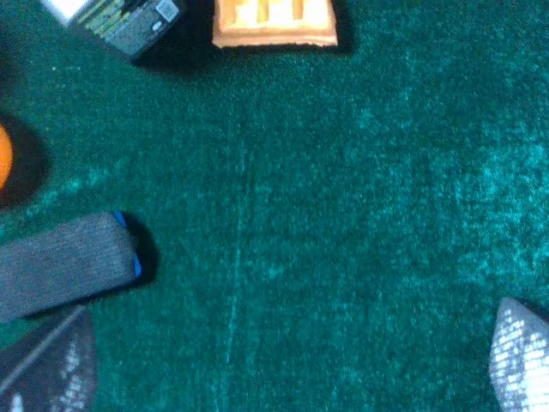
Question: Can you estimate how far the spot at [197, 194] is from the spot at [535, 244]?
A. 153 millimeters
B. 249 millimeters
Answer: B. 249 millimeters

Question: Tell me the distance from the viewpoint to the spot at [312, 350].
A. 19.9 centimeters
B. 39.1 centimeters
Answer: B. 39.1 centimeters

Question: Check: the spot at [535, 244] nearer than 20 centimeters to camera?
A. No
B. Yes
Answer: A. No

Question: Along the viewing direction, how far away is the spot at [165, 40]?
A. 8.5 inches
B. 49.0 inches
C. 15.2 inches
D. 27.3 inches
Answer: C. 15.2 inches

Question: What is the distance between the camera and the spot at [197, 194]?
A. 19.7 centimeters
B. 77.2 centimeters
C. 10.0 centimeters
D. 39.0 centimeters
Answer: D. 39.0 centimeters

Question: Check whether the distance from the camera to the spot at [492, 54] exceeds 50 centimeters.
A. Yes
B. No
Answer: B. No

